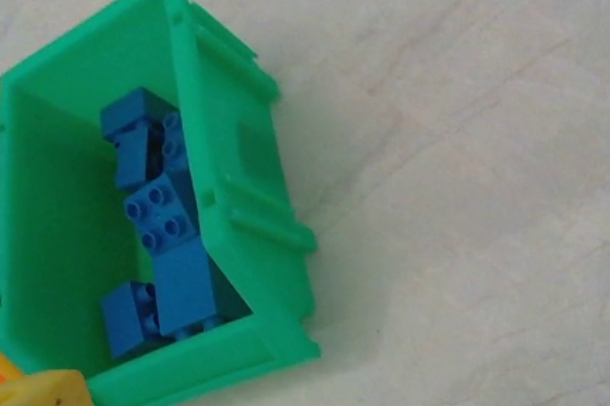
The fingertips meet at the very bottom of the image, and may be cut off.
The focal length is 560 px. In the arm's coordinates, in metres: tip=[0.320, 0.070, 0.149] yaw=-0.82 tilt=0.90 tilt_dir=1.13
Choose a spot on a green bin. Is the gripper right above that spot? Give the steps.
Green bin: pixel (67, 241)
Where the gripper would land: (519, 395)
Gap right in the picture ≈ -0.202 m
Gap up in the picture ≈ 0.072 m
Picture right, in the arm's axes = (cos(yaw), sin(yaw)) = (cos(-0.82), sin(-0.82)) = (0.682, -0.731)
Picture up, in the arm's axes = (-sin(yaw), cos(yaw)) = (0.731, 0.682)
Move = gap right × picture right + gap up × picture up = -0.202 × (0.682, -0.731) + 0.072 × (0.731, 0.682) = (-0.085, 0.197) m
Target = tip + move = (0.320, 0.070) + (-0.085, 0.197) = (0.235, 0.267) m
Length of the move = √((-0.085)² + 0.197²) = 0.215 m
Lined up (within 0.02 m)? 0.215 ≥ 0.02, so no
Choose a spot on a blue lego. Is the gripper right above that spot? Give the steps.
Blue lego: pixel (129, 306)
Where the gripper would land: (519, 395)
Gap right in the picture ≈ -0.170 m
Gap up in the picture ≈ 0.040 m
Picture right, in the arm's axes = (cos(yaw), sin(yaw)) = (cos(-0.82), sin(-0.82)) = (0.682, -0.731)
Picture up, in the arm's axes = (-sin(yaw), cos(yaw)) = (0.731, 0.682)
Move = gap right × picture right + gap up × picture up = -0.170 × (0.682, -0.731) + 0.040 × (0.731, 0.682) = (-0.087, 0.152) m
Target = tip + move = (0.320, 0.070) + (-0.087, 0.152) = (0.233, 0.222) m
Length of the move = √((-0.087)² + 0.152²) = 0.175 m
Lined up (within 0.02 m)? 0.175 ≥ 0.02, so no
